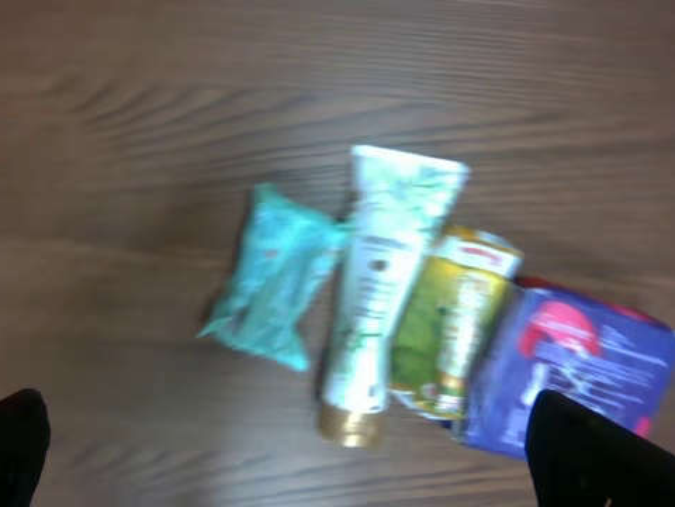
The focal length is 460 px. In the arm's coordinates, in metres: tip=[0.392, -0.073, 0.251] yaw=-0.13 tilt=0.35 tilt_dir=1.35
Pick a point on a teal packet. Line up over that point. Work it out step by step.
Teal packet: at (294, 238)
Going straight down, the gripper lands at: (266, 269)
Gap right in the picture ~ 0.019 m
Gap up in the picture ~ 0.022 m
Picture right, in the arm's axes = (cos(yaw), sin(yaw)) = (cos(-0.13), sin(-0.13)) = (0.992, -0.130)
Picture up, in the arm's axes = (-sin(yaw), cos(yaw)) = (0.130, 0.992)
Move = gap right * picture right + gap up * picture up = 0.019 * (0.992, -0.130) + 0.022 * (0.130, 0.992) = (0.022, 0.019) m
New position = tip + move = (0.392, -0.073) + (0.022, 0.019) = (0.414, -0.054) m
Length of the move = sqrt(0.022**2 + 0.019**2) = 0.029 m
Already lined up (within 0.02 m)? 0.029 >= 0.02, so no
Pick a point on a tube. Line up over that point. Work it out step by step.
Tube: at (409, 183)
Going straight down, the gripper lands at: (266, 269)
Gap right in the picture ~ 0.100 m
Gap up in the picture ~ 0.061 m
Picture right, in the arm's axes = (cos(yaw), sin(yaw)) = (cos(-0.13), sin(-0.13)) = (0.992, -0.130)
Picture up, in the arm's axes = (-sin(yaw), cos(yaw)) = (0.130, 0.992)
Move = gap right * picture right + gap up * picture up = 0.100 * (0.992, -0.130) + 0.061 * (0.130, 0.992) = (0.107, 0.048) m
New position = tip + move = (0.392, -0.073) + (0.107, 0.048) = (0.499, -0.025) m
Length of the move = sqrt(0.107**2 + 0.048**2) = 0.117 m
Already lined up (within 0.02 m)? 0.117 >= 0.02, so no
